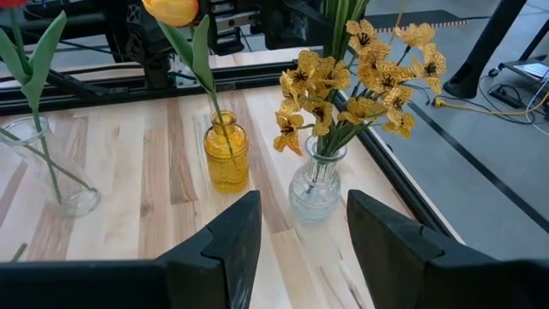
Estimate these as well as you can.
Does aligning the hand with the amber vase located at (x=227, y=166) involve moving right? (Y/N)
N

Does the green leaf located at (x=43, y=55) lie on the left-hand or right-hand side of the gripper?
left

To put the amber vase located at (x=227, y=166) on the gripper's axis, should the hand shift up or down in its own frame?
down

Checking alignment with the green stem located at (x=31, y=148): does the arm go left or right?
left

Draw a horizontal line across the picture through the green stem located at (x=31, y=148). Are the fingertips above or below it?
below

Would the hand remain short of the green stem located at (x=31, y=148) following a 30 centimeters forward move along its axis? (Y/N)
N

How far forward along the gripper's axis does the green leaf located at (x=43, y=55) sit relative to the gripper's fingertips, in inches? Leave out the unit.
7.2

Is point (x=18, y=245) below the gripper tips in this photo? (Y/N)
Y

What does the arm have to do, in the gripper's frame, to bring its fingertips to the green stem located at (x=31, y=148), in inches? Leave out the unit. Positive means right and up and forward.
[-11.8, -1.9, 8.1]

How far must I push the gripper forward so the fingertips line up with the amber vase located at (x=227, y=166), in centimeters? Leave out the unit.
27.5

